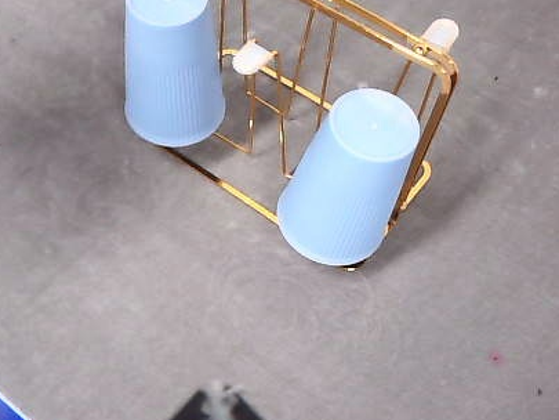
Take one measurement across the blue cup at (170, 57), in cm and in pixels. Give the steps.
Real size ≈ 6.3 cm
Edges: (126, 57), (217, 57)
Apparent size = 217 − 126 = 91 px
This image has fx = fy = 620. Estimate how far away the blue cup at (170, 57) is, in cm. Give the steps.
Depth = focal length × real size / apparent size = 620 × 6.3 / 91 = 42.9 cm
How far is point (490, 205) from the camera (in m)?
0.52
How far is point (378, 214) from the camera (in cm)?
40.8
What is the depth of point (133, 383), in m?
0.46
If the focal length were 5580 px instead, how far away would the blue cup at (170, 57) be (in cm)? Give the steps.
Depth = focal length × real size / apparent size = 5580 × 6.3 / 91 = 386.3 cm
